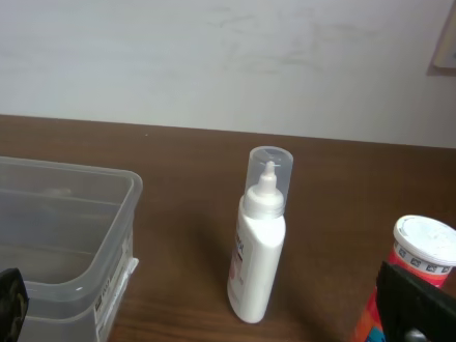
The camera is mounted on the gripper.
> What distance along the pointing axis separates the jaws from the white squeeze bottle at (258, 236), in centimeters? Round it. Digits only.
12
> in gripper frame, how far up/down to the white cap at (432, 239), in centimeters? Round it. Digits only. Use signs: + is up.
-4
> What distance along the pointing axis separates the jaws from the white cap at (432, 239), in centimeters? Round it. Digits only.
7
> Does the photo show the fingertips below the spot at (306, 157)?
yes
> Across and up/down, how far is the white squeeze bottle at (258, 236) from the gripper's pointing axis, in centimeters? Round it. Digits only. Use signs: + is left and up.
-5, -7
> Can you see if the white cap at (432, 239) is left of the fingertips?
no
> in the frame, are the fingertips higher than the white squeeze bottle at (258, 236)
no
